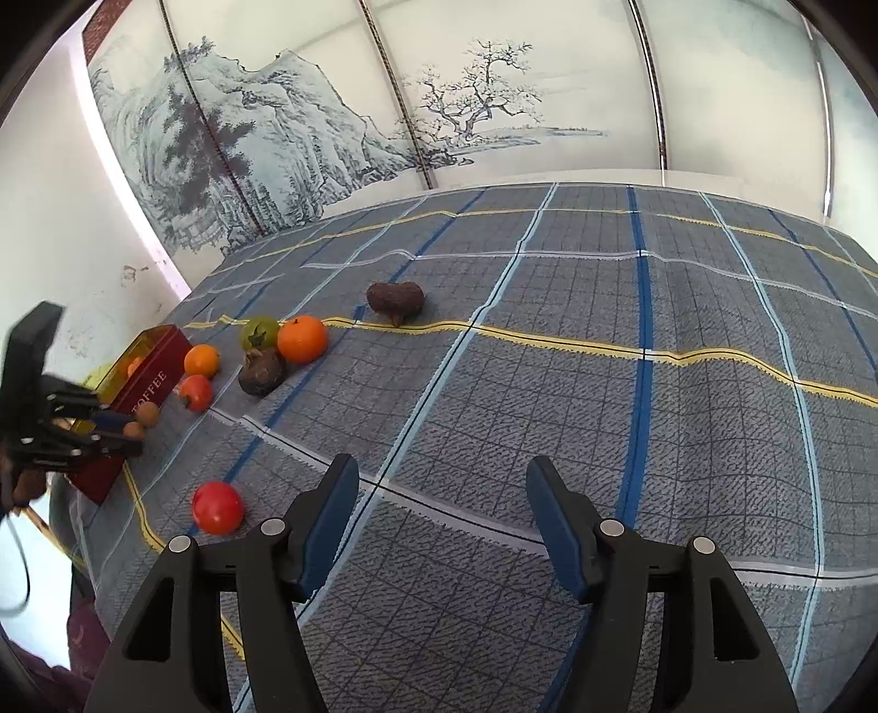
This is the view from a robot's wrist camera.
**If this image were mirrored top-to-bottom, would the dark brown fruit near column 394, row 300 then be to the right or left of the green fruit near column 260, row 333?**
Right

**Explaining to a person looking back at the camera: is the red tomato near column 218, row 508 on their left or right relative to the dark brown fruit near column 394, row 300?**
Right

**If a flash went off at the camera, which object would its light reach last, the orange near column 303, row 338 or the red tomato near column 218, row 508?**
The orange

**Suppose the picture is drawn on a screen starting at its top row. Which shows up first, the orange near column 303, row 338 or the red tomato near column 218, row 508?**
The orange

